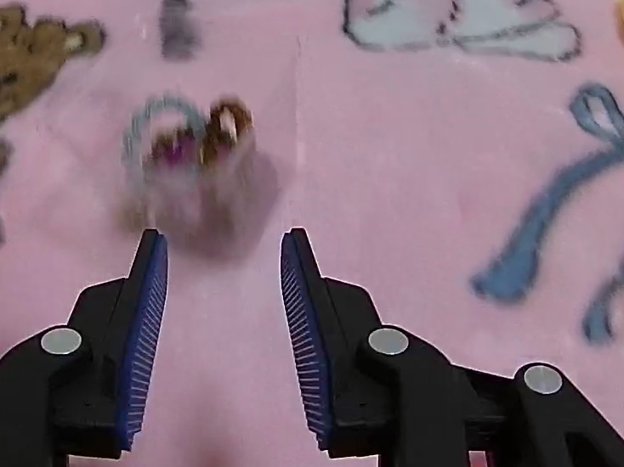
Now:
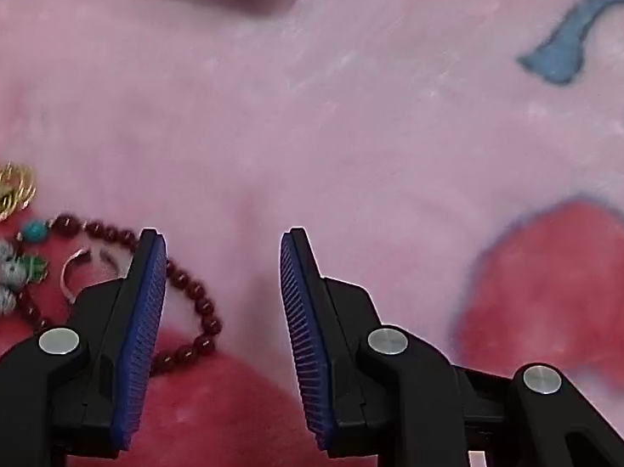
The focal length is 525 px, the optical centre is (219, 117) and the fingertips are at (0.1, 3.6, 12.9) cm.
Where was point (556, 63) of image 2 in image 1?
[509, 278]
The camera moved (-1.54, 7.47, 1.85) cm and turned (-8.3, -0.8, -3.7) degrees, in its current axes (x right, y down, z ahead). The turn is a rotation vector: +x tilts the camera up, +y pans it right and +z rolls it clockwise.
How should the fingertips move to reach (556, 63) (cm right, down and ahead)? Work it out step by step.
Match in image 1: (509, 278)
Lens distortion: too large to triangulate
Estimated depth: about 19.0 cm
Right of the camera: about 14.4 cm
Down from the camera: about -2.3 cm
Offset = (right, down, depth) - fingertips = (14.4, -2.3, 19.0) - (0.1, 3.6, 12.9) = (14.3, -5.9, 6.1) cm
Between the fingers? no
